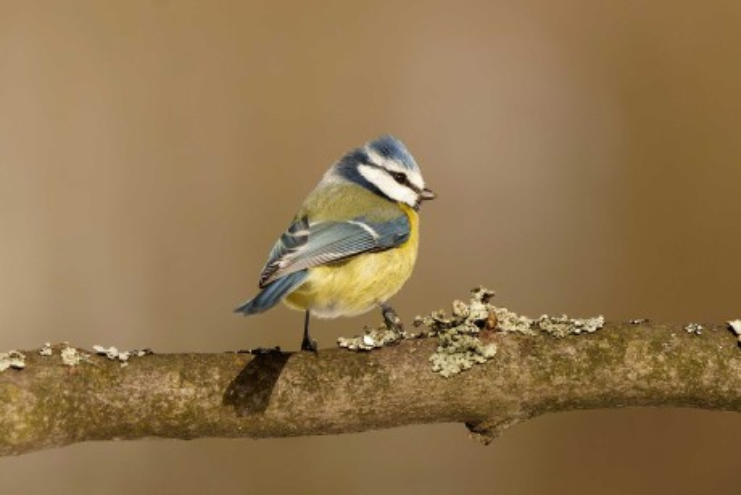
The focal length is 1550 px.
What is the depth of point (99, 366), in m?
0.545
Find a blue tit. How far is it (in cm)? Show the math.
Pixel: (348, 239)
Endpoints: (293, 308), (411, 155)
Span in the image = √((411 - 293)² + (308 - 155)²) = 193 px
Real span ≈ 8.2 cm
Depth = focal length × real span / span in the image = 1550 × 8.2 / 193 = 65.9 cm
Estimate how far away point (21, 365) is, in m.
0.534
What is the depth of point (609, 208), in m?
0.826
